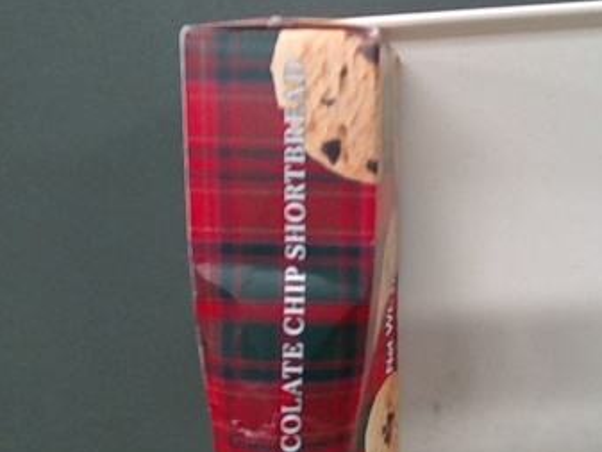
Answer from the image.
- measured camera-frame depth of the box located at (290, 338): 12.5 cm
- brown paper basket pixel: Can't see any brown paper basket
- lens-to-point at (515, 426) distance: 22.1 cm
